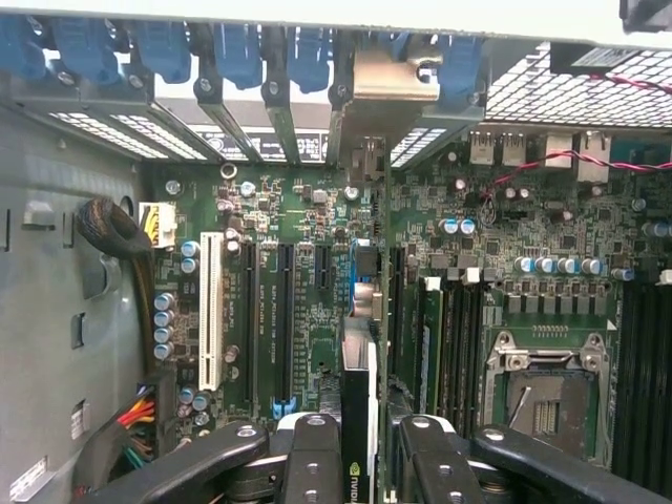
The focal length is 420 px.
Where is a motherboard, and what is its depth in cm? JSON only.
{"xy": [509, 270], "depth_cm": 24.1}
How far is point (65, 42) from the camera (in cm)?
10.8
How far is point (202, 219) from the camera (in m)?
0.232
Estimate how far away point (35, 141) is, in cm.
14.4
